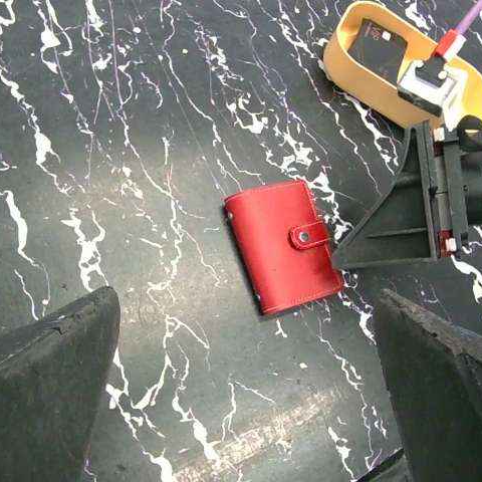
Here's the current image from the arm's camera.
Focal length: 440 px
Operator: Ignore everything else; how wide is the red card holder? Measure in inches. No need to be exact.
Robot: 3 inches
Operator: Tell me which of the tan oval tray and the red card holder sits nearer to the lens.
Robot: the red card holder
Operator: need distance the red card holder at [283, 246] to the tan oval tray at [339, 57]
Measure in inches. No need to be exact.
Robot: 8 inches
